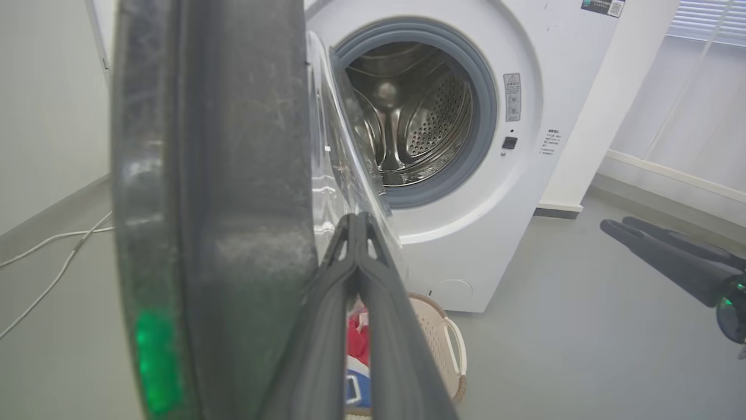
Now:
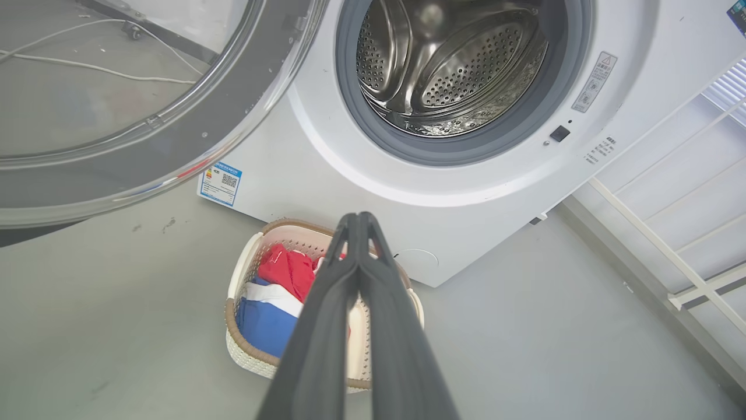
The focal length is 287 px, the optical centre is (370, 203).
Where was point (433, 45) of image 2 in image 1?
[398, 110]
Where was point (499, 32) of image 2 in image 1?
[445, 79]
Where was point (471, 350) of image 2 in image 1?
[541, 363]
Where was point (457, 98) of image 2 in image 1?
[436, 140]
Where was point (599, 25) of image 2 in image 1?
[490, 59]
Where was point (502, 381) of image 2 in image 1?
[584, 386]
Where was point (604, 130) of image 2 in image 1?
[541, 126]
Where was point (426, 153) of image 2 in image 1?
[411, 197]
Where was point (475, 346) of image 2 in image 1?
[544, 358]
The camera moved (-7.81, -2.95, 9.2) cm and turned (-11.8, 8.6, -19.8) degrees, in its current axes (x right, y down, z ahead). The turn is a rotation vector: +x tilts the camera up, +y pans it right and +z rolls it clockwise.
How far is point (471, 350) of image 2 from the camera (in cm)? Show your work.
Match in image 1: (541, 363)
Lens distortion: small
Corrected for the turn = (541, 363) rotated by (11.8, -8.6, 19.8) degrees = (431, 320)
Disparity in x = 431 - 471 = -40 px
Pixels from centre = 431 - 370 = 61 px
Depth = (focal length * move right - pixels from centre * move ahead) / disparity = (287 * (-7.81) - 61 * 9.2) / (-40) = (-2241.47 - 561.2) / (-40) = -2802.67 / (-40) = 70.1 cm
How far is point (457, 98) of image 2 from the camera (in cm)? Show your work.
Match in image 1: (436, 140)
Lens distortion: small
Corrected for the turn = (436, 140) rotated by (11.8, -8.6, 19.8) degrees = (423, 98)
Disparity in x = 423 - 457 = -34 px
Pixels from centre = 423 - 370 = 53 px
Depth = (focal length * move right - pixels from centre * move ahead) / disparity = (287 * (-7.81) - 53 * 9.2) / (-34) = (-2241.47 - 487.6) / (-34) = -2729.07 / (-34) = 80.3 cm
